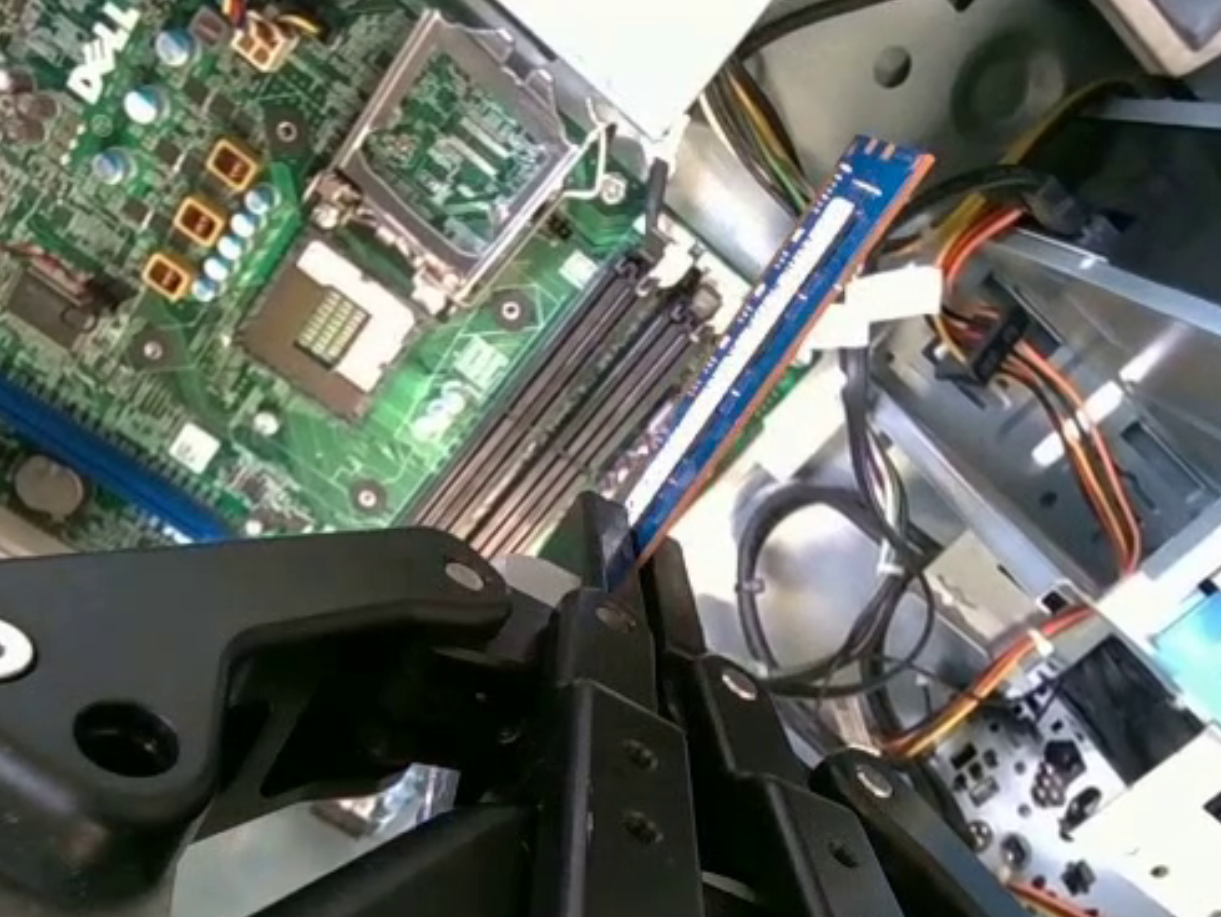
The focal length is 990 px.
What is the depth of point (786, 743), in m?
0.12
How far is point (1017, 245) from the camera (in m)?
0.24
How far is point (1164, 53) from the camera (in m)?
0.13
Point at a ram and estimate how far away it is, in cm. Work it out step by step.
Location: (776, 310)
Edge pixels: (633, 535), (896, 147)
Span in the image = sqrt((896 - 633)^2 + (535 - 147)^2) = 469 px
True span: about 6.6 cm
Depth = focal length * true span / span in the image = 990 * 6.6 / 469 = 13.9 cm
